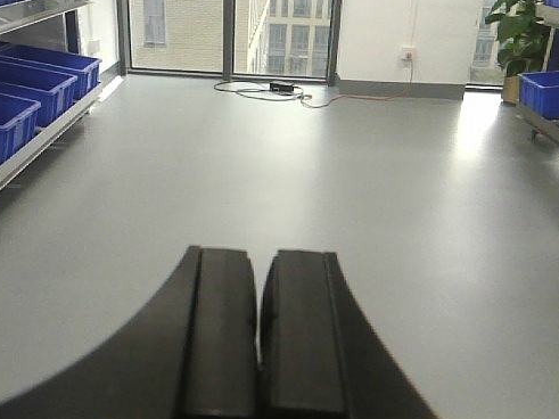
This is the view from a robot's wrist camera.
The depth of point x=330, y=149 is 289 cm.
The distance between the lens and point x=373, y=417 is 8 cm.
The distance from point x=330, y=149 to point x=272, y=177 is 50 cm.
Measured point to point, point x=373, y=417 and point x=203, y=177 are 243 cm apart.
